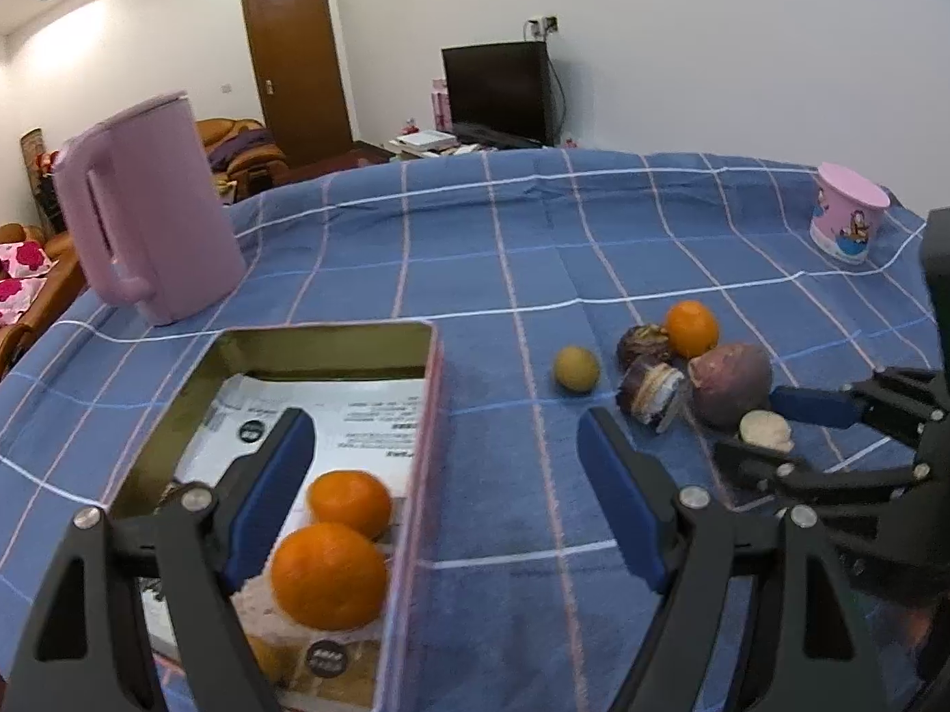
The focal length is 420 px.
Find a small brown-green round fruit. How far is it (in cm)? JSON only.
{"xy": [575, 366], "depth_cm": 22.5}
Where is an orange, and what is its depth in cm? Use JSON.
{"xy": [328, 576], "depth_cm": 12.2}
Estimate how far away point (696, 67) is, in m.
0.954
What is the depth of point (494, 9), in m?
1.656
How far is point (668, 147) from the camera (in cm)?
120.1
